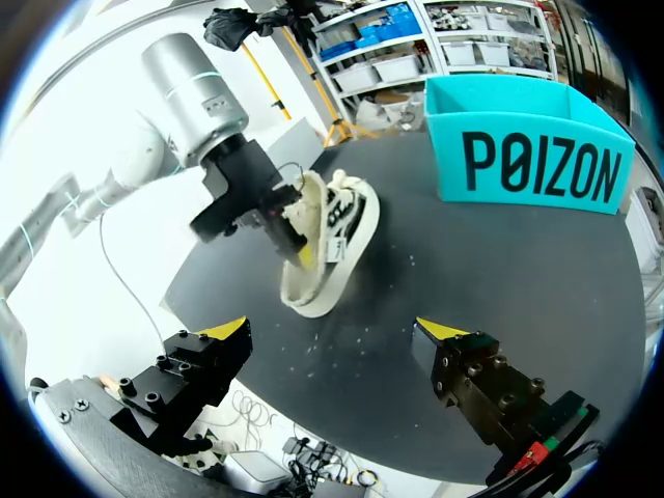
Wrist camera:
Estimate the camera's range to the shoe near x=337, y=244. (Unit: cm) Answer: 30.2cm
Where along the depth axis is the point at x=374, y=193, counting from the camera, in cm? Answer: 37.2cm
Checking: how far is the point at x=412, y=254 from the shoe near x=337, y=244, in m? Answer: 0.108m
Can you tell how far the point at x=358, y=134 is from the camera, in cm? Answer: 217.9cm
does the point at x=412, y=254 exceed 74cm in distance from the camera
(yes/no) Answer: No
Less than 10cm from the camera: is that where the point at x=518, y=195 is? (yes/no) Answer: No
